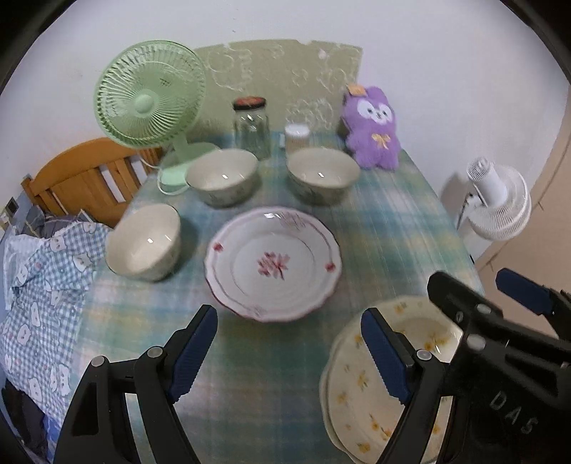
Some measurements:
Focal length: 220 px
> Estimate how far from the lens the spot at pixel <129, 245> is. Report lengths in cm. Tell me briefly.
Along the camera's viewing axis, the spot at pixel <129, 245> is 26.7 centimeters out.
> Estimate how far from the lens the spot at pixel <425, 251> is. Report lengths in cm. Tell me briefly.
Along the camera's viewing axis, the spot at pixel <425, 251> is 32.2 centimeters out.
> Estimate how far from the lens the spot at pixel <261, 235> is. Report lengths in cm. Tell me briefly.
Along the camera's viewing axis, the spot at pixel <261, 235> is 32.5 centimeters out.
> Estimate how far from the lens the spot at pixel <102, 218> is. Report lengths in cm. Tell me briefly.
Along the camera's viewing axis, the spot at pixel <102, 218> is 69.9 centimeters out.
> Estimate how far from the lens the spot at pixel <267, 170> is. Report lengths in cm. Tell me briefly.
Along the camera's viewing axis, the spot at pixel <267, 170> is 44.5 centimeters out.
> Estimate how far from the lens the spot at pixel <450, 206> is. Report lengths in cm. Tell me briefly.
Along the camera's viewing axis, the spot at pixel <450, 206> is 74.8 centimeters out.
